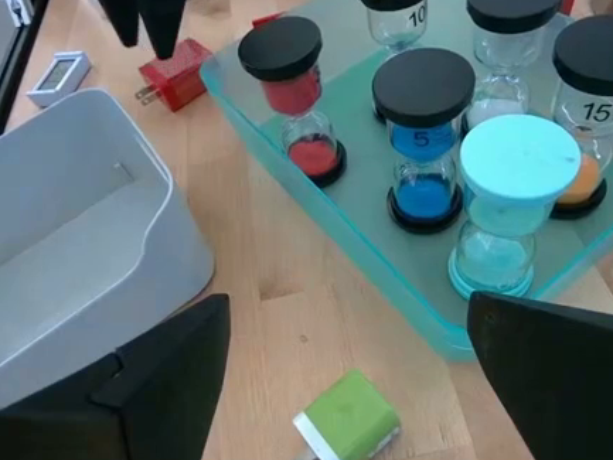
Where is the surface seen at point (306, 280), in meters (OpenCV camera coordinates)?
(0.000, 0.031, 0.280)

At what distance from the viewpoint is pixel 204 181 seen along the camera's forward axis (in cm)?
34.5

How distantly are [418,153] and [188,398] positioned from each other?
18.0cm

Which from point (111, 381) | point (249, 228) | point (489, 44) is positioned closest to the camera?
point (111, 381)

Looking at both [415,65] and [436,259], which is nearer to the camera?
[415,65]

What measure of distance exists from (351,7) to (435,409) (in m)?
0.286

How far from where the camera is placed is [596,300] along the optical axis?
237 mm

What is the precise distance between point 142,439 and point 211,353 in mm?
29

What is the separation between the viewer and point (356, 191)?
310mm

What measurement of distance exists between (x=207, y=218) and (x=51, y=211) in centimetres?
11.7

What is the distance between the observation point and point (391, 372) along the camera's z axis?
0.239 meters

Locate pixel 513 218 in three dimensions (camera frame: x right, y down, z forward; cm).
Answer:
(8.3, -0.5, 18.2)

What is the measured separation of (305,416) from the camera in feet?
0.675

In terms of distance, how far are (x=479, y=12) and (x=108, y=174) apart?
10.62 inches

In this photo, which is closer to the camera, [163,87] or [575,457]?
[575,457]

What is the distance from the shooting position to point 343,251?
0.288 metres

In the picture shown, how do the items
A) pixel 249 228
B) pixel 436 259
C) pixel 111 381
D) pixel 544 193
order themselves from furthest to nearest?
1. pixel 249 228
2. pixel 436 259
3. pixel 544 193
4. pixel 111 381

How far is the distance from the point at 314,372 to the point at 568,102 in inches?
7.25

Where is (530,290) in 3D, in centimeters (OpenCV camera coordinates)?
(12.1, 3.3, 24.6)

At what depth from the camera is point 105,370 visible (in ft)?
0.225

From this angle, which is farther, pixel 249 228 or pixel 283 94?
pixel 249 228

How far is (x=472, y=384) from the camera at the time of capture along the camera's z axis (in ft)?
0.748

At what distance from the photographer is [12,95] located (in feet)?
1.575
